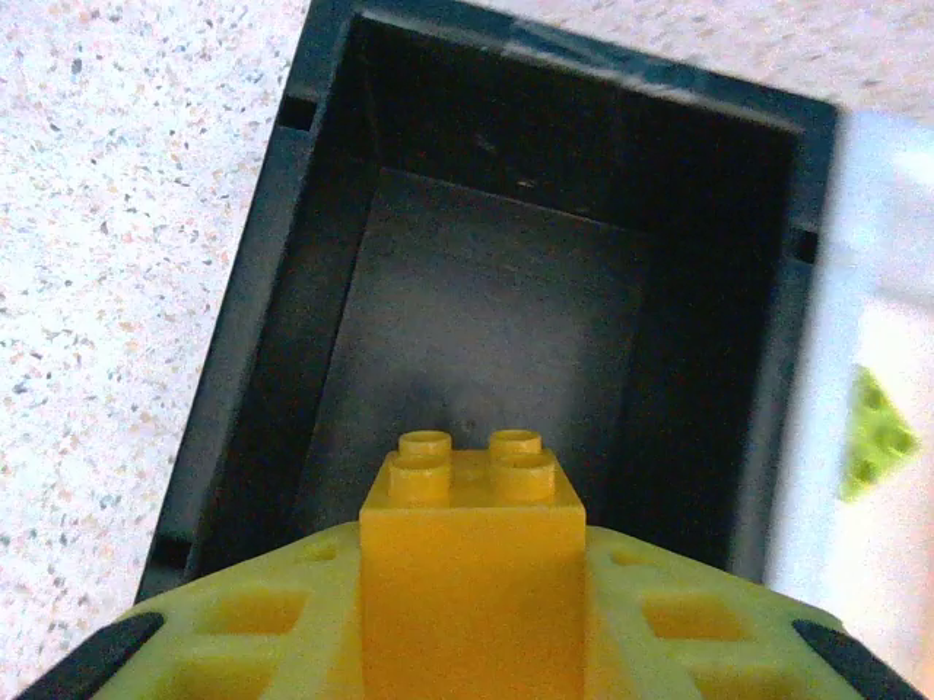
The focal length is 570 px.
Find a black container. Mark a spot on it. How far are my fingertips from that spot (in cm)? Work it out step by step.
Where the fingertips would meet: pixel (474, 557), depth ~ 9.3 cm
Black container: pixel (523, 225), depth ~ 19.6 cm
Forward = object depth - fingertip depth = 19.6 - 9.3 = 10.3 cm
Right of the fingertips ~ 1.8 cm
Down from the fingertips ~ -7.7 cm
Straight-line distance = sqrt(forward**2 + right**2 + down**2) = sqrt(10.3**2 + 1.8**2 + (-7.7)**2) = 13.0 cm
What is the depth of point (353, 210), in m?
0.167
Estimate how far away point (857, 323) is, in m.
0.122
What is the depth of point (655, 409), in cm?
16.5
